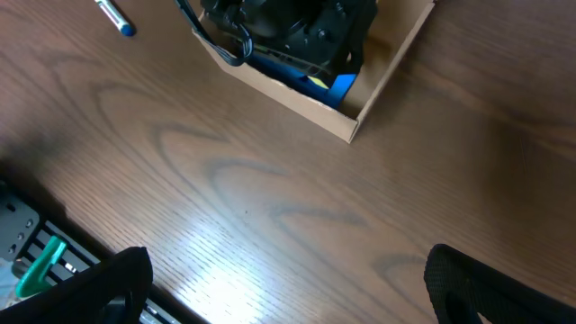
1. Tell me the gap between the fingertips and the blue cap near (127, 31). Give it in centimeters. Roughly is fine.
About 44 cm from the blue cap near (127, 31).
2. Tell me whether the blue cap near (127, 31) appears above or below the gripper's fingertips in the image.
In the image, the blue cap near (127, 31) is above the gripper's fingertips.
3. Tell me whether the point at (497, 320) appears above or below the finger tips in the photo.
The point at (497, 320) appears below the finger tips in the photo.
